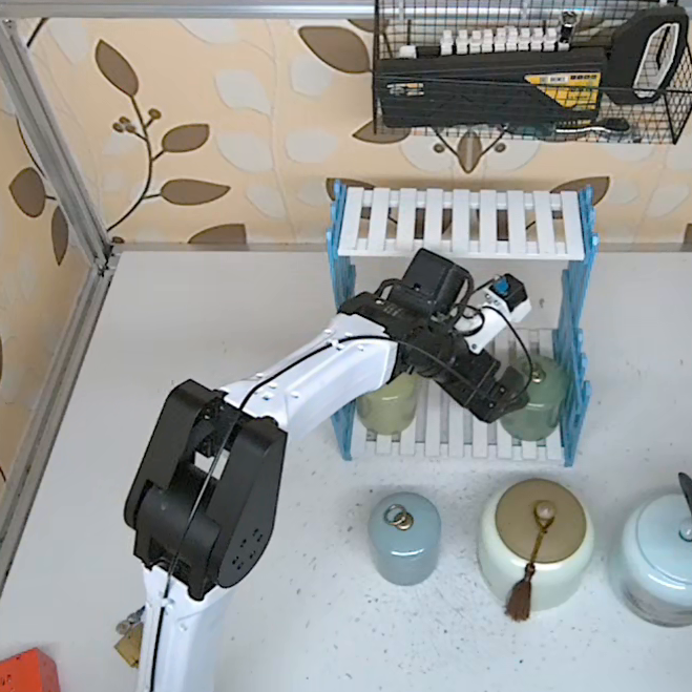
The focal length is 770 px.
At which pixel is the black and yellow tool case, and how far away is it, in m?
(643, 64), 0.884 m
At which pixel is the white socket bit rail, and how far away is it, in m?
(454, 43), 0.845 m
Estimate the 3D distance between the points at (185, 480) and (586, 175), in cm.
80.7
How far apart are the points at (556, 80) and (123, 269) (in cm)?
75.9
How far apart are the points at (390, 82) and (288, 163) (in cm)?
35.0
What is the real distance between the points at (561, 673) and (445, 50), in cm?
69.2
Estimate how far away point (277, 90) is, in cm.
104.7
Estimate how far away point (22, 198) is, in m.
1.056
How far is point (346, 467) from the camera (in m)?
0.988
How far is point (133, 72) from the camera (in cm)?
103.1
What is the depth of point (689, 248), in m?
1.261
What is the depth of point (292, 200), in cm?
119.6
